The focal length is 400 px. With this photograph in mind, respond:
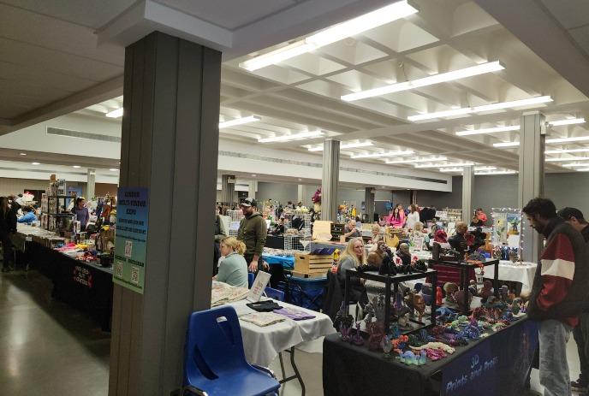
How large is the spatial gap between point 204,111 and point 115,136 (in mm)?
7983

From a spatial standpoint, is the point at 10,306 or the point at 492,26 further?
the point at 10,306

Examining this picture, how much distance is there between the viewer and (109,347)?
14.3ft

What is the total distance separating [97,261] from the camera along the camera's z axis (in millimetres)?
5465

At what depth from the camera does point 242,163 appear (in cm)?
1213

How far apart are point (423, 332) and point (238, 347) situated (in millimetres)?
1225

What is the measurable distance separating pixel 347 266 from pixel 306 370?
122cm

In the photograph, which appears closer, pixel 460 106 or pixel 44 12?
pixel 44 12

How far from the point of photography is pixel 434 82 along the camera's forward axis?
540 cm

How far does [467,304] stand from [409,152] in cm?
1080

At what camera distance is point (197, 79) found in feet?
9.00

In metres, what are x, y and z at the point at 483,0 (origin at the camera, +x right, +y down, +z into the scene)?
(1.43, -1.50, 3.00)

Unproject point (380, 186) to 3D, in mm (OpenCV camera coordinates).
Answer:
(4068, -567, 18688)

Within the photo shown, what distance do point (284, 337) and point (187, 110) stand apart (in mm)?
1709

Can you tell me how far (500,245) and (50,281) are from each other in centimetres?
829

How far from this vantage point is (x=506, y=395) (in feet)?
9.57

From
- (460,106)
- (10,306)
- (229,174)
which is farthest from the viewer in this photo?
(229,174)

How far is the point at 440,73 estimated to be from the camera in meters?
5.19

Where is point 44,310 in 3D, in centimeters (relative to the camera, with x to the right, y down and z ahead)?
(-361, 162, 571)

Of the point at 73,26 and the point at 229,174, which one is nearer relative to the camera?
the point at 73,26

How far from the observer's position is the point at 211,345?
264 centimetres

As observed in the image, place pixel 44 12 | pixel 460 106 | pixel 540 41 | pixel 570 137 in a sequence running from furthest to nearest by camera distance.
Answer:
pixel 570 137 > pixel 460 106 > pixel 540 41 > pixel 44 12

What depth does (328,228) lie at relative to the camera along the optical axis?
7918 mm
